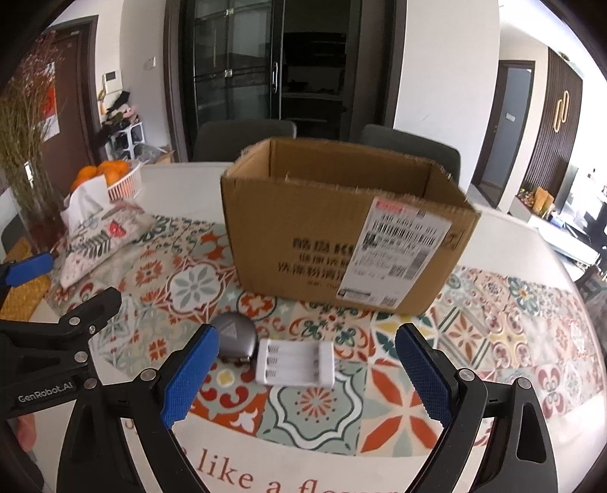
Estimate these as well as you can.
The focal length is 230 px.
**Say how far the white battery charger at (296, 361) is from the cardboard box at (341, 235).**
5.2 inches

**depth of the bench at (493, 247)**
15.7 inches

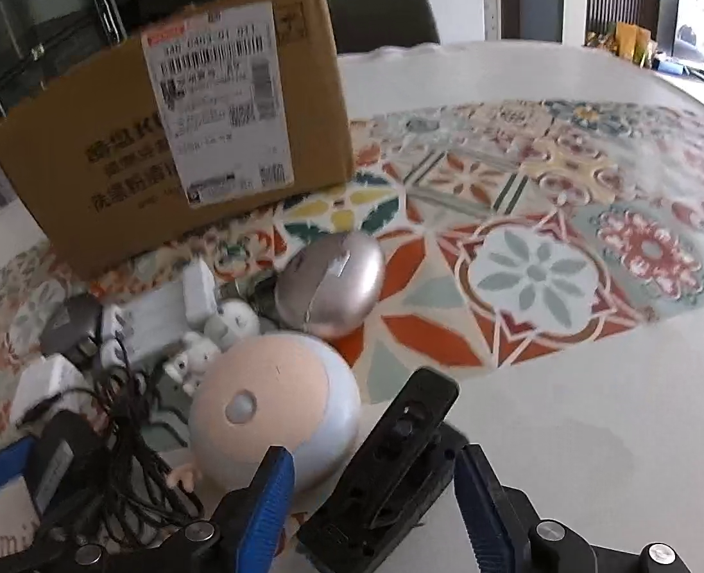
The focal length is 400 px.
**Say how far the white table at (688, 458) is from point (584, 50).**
30.1 inches

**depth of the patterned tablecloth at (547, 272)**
7.9 inches

